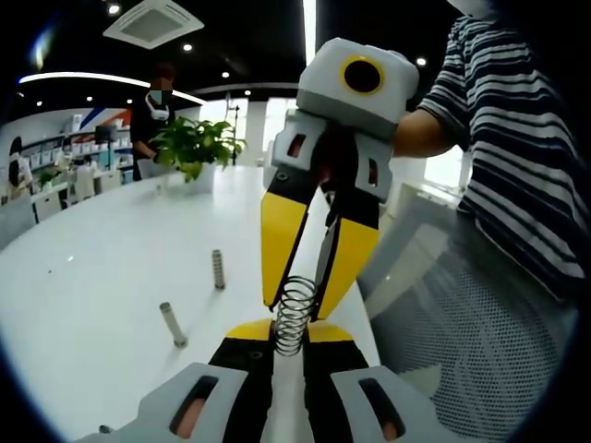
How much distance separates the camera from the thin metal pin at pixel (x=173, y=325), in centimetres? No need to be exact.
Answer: Approximately 14 centimetres
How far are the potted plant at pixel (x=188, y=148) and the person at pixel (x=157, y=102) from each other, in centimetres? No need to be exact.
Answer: Approximately 81 centimetres
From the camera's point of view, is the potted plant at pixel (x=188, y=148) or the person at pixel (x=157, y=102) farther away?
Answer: The person
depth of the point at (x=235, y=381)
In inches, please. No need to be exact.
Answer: Approximately 2 inches
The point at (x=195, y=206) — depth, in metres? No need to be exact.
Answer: Approximately 0.58 metres
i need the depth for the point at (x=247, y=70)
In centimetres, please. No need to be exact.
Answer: Approximately 308 centimetres
